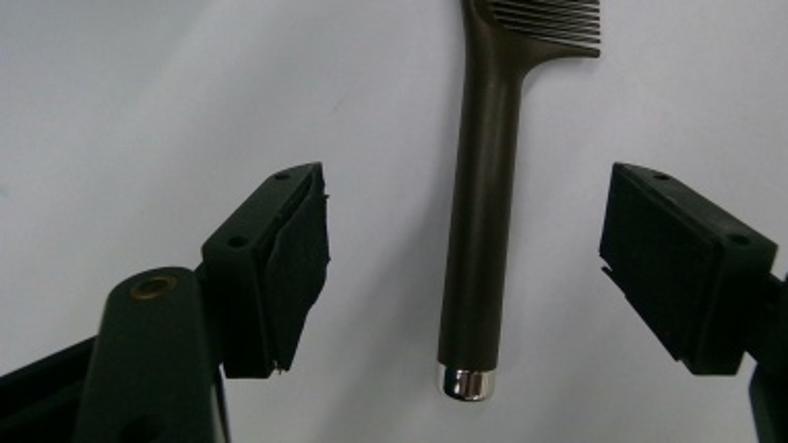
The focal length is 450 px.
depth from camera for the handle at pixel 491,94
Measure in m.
0.139 m
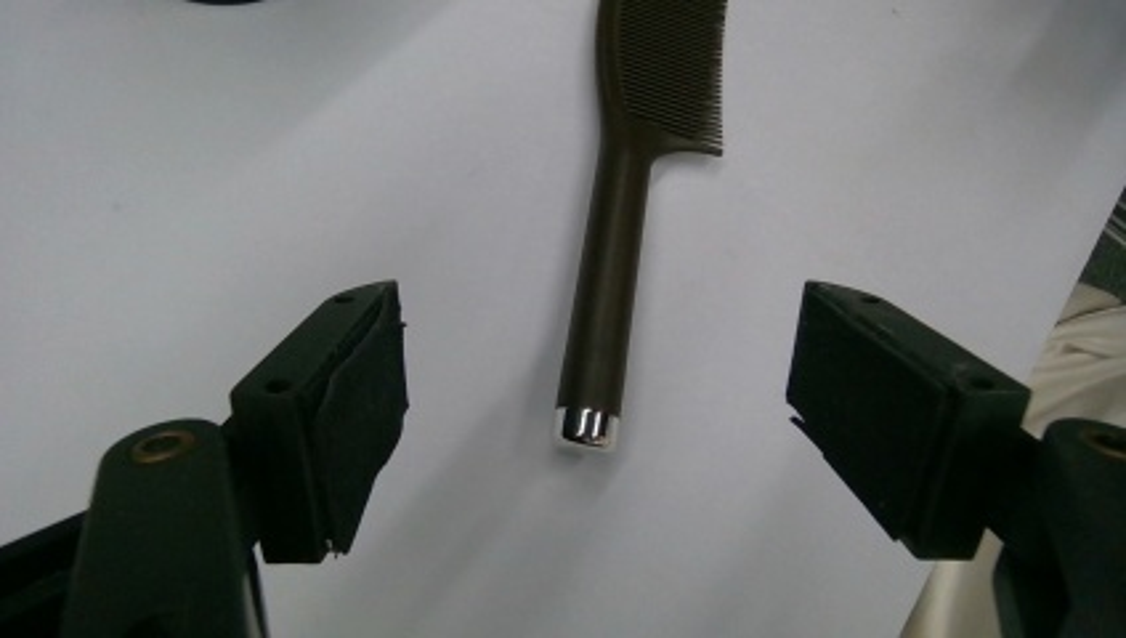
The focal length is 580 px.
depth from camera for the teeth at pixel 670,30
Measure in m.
0.222 m
